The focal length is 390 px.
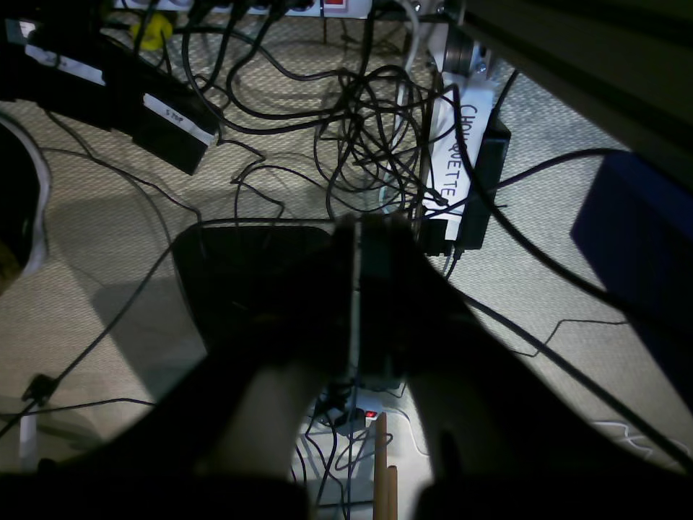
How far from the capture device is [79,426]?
1.058 meters

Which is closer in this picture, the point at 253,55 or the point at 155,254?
the point at 253,55

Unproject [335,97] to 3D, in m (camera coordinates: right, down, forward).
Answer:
(-0.015, -0.238, 0.581)

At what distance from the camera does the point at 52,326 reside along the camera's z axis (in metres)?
0.884

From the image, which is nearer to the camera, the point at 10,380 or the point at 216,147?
the point at 216,147

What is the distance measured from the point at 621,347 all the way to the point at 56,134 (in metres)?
1.203

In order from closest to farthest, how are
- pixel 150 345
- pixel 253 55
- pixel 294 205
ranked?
pixel 253 55 → pixel 294 205 → pixel 150 345

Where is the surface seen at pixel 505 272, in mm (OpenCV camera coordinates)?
(330, 26, 790)

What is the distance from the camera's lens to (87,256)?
77.0 centimetres

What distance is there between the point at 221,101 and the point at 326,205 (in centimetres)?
22.3

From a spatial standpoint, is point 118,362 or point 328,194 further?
point 118,362

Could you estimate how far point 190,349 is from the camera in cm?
89.8

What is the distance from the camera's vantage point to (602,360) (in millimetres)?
911

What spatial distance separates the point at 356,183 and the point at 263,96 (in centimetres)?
19.1

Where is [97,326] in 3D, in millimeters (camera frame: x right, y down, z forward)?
(-532, 144, 874)

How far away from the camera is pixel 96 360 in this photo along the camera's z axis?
0.930 metres

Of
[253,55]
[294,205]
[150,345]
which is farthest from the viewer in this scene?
[150,345]

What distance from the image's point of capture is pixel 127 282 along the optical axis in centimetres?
80.0

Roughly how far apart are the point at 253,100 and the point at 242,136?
56 mm

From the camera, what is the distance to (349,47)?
54.1 centimetres

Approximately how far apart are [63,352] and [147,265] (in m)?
0.372

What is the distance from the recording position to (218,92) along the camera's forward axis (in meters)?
0.590

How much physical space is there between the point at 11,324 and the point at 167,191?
1.759ft
